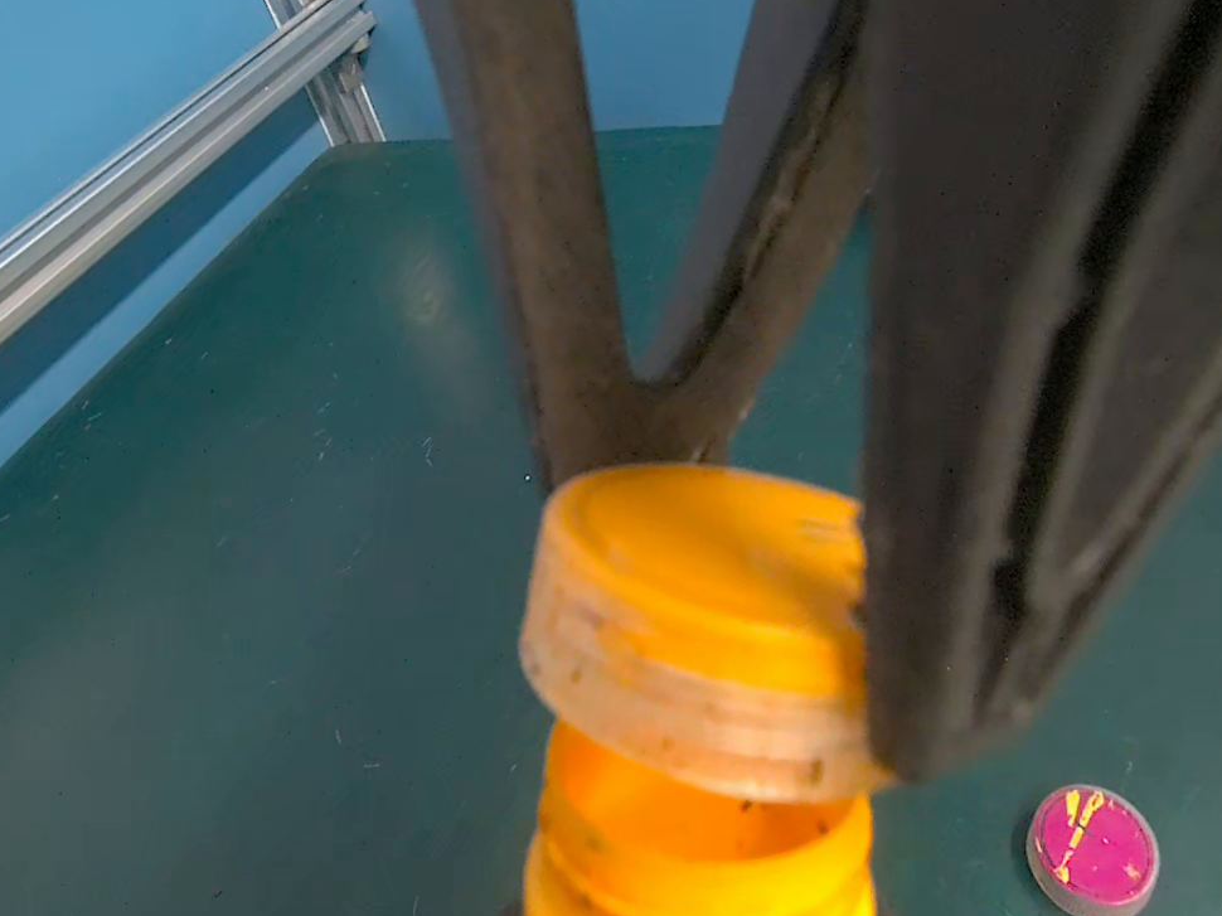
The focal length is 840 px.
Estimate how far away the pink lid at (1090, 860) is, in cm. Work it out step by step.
Real span ~ 3.4 cm
Opposite edges: (1074, 914), (1111, 793)
Span in the image = sqrt((1111 - 1074)**2 + (914 - 793)**2) = 127 px
Depth = focal length * real span / span in the image = 840 * 3.4 / 127 = 22.5 cm
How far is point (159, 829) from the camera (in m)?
0.301
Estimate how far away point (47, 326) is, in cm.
48.7
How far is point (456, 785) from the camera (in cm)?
29.4
